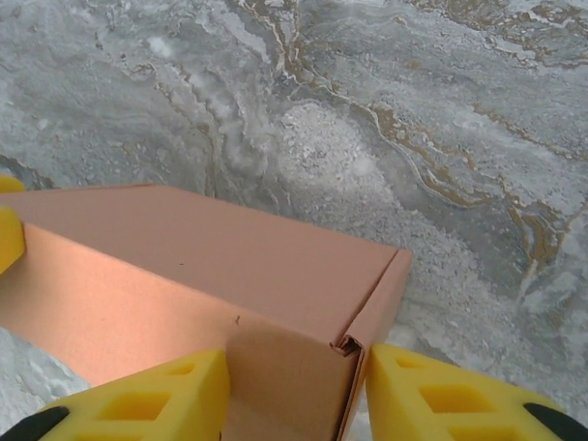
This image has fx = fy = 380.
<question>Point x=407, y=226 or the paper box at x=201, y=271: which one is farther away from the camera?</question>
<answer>point x=407, y=226</answer>
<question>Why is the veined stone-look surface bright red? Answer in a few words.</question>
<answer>It isn't red; it's mostly grey.</answer>
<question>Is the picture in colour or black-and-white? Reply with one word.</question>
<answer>Colour</answer>
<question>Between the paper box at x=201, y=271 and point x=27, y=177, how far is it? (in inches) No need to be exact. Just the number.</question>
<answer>10</answer>
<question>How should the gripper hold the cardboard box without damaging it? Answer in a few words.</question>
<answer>Grip opposite sides gently, without crushing.</answer>
